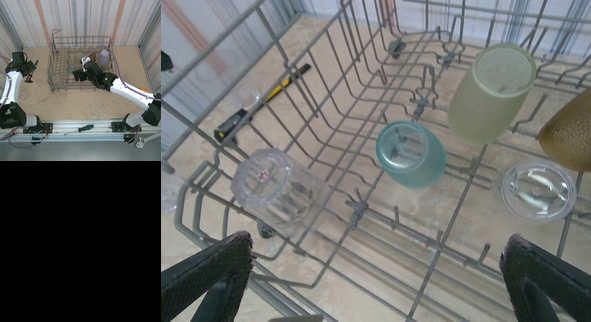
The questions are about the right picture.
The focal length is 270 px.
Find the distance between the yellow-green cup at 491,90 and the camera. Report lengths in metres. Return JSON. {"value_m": 0.265}
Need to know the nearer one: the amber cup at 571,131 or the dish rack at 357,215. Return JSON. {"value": "amber cup"}
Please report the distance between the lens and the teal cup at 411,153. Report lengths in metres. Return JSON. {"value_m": 0.261}
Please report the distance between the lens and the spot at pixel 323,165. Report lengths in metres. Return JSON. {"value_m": 0.426}
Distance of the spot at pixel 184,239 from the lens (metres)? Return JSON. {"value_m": 0.399}
